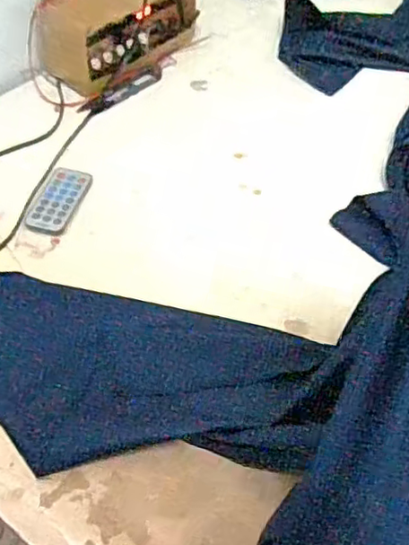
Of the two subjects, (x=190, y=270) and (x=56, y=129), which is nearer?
(x=190, y=270)

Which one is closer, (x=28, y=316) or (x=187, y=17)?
(x=28, y=316)

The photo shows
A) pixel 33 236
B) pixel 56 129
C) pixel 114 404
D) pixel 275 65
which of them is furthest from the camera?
pixel 275 65

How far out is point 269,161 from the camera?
2.185 feet

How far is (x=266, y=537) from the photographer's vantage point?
39.8cm

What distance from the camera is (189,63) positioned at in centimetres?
77.6

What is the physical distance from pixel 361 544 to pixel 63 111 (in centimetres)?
55.3

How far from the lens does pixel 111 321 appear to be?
47.9cm

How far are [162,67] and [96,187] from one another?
206 millimetres

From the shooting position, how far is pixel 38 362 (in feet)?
1.559

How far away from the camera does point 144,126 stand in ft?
2.299

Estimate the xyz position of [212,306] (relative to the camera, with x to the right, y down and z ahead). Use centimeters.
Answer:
(0.7, 3.3, 53.5)

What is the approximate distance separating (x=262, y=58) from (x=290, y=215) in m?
0.263

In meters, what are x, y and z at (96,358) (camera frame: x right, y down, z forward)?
(-0.085, 0.069, 0.470)

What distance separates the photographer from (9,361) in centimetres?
48.1

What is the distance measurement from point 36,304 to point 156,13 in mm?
417

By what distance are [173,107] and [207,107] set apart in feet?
0.128

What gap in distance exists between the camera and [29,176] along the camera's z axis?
2.087 feet

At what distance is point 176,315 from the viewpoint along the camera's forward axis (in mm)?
473

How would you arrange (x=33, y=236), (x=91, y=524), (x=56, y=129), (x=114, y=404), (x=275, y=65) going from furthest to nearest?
(x=275, y=65)
(x=56, y=129)
(x=33, y=236)
(x=114, y=404)
(x=91, y=524)

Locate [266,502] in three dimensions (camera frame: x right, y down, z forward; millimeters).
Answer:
(45, 167, 413)

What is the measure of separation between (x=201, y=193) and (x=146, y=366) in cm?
23.3

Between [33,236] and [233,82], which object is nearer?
[33,236]
